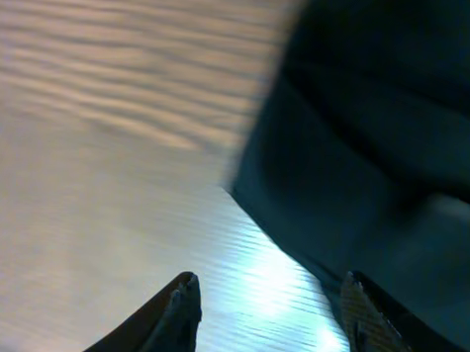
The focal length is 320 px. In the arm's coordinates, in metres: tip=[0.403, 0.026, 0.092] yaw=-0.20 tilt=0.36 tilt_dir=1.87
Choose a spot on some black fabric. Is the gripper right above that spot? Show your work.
Black fabric: at (423, 105)
Where the gripper would land: (298, 208)
Gap right in the image ≈ 0.065 m
Gap up in the image ≈ 0.060 m
Image right, in the arm's axes = (cos(yaw), sin(yaw)) = (cos(-0.20), sin(-0.20)) = (0.980, -0.199)
Image up, in the arm's axes = (-sin(yaw), cos(yaw)) = (0.199, 0.980)
Move = gap right × image right + gap up × image up = 0.065 × (0.980, -0.199) + 0.060 × (0.199, 0.980) = (0.076, 0.046) m
Target = tip + move = (0.403, 0.026) + (0.076, 0.046) = (0.479, 0.072) m
Length of the move = √(0.076² + 0.046²) = 0.089 m
Lined up (within 0.02 m)? 0.089 ≥ 0.02, so no
